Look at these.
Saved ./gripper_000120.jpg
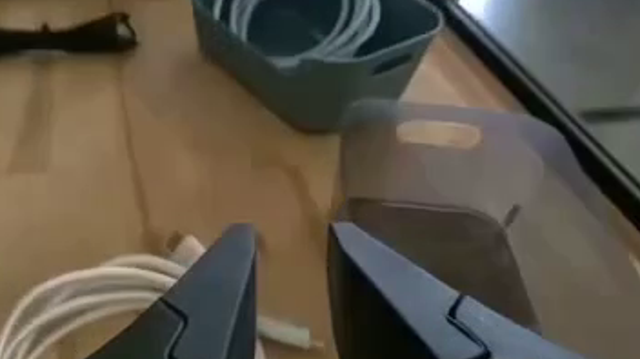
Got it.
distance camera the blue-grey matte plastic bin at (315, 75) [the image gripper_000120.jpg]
about 43.0 cm

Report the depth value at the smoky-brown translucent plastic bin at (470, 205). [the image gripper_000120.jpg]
about 43.8 cm

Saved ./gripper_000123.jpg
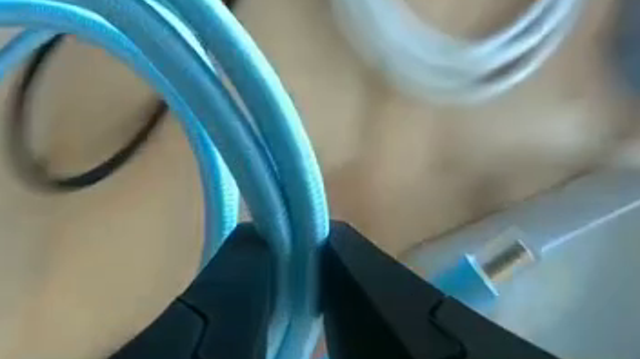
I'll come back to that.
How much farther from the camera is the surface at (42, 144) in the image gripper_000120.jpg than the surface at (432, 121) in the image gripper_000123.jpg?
11.8 cm

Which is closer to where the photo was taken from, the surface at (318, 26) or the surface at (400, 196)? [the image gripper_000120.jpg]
the surface at (400, 196)

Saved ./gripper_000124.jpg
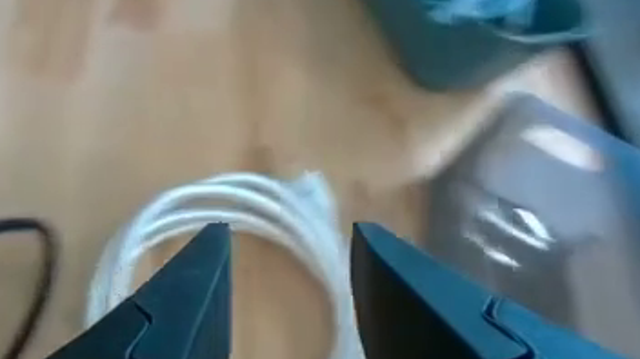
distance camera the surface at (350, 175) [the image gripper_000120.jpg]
about 39.7 cm

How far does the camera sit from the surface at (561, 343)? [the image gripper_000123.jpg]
about 34.9 cm

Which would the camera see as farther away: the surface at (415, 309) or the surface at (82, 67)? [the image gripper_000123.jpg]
the surface at (82, 67)

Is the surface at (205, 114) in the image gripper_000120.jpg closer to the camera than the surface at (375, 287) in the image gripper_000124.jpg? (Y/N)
N

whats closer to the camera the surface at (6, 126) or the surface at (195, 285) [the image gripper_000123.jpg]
the surface at (195, 285)

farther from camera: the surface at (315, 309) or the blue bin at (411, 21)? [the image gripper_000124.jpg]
the blue bin at (411, 21)

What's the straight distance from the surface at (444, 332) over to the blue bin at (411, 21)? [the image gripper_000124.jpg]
about 37.7 cm

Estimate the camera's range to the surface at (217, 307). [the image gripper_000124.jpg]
about 7.8 cm

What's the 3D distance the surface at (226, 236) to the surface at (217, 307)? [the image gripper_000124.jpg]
about 2.2 cm

